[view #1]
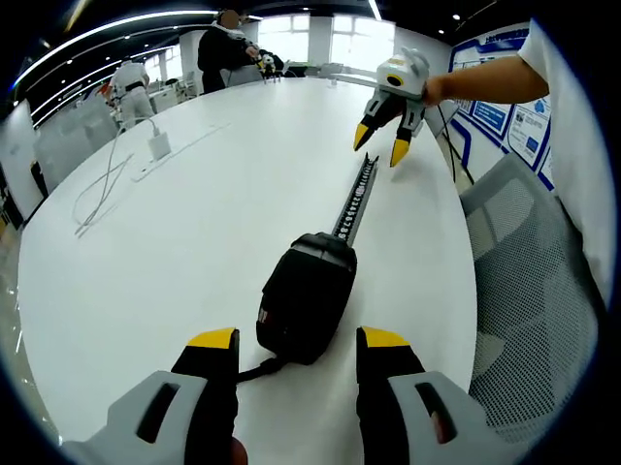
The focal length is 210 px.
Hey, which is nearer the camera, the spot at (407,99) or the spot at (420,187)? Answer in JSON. {"estimate": "spot at (407,99)"}
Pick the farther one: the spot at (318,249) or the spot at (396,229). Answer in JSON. {"estimate": "spot at (396,229)"}
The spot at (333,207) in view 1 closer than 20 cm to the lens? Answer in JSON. {"estimate": false}
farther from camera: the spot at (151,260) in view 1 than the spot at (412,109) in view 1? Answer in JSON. {"estimate": false}
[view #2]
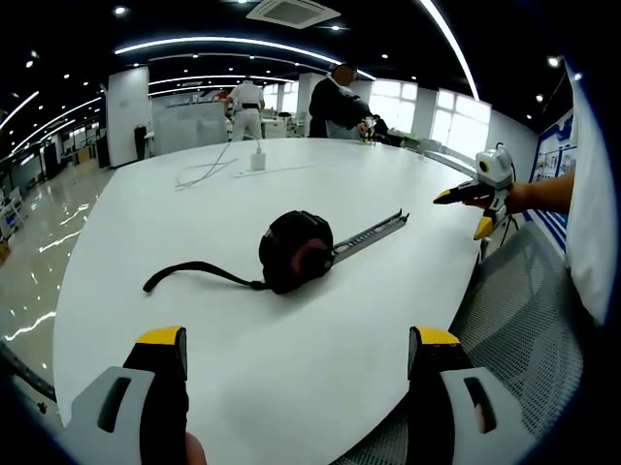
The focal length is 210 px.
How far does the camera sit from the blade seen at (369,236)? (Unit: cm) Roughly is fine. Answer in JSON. {"estimate_cm": 33}
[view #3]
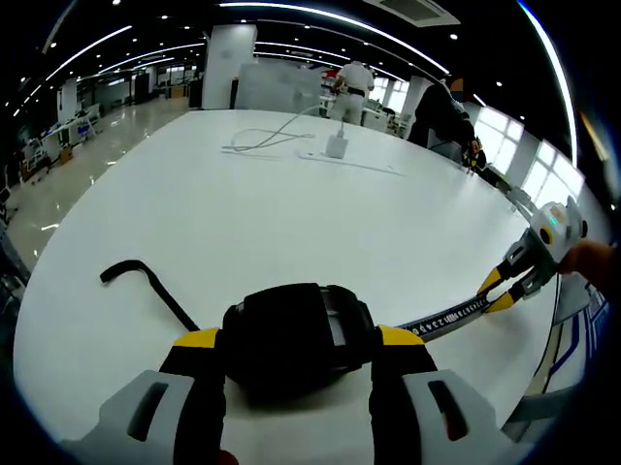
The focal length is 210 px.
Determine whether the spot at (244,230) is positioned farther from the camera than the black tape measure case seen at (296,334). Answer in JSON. {"estimate": true}
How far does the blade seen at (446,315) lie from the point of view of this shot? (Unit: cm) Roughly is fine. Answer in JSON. {"estimate_cm": 18}
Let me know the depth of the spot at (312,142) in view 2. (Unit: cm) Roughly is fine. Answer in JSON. {"estimate_cm": 117}
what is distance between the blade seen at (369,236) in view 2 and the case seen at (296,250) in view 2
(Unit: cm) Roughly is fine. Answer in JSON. {"estimate_cm": 18}
